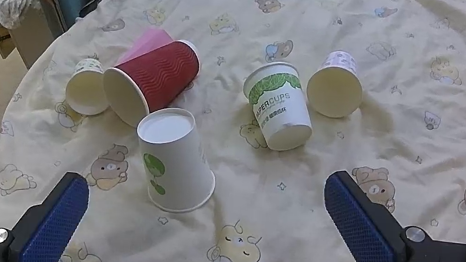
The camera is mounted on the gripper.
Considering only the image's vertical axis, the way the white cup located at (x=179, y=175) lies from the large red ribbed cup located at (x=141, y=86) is down.
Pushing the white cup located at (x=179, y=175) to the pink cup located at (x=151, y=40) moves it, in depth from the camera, farther
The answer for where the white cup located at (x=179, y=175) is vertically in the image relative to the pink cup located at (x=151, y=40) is down.
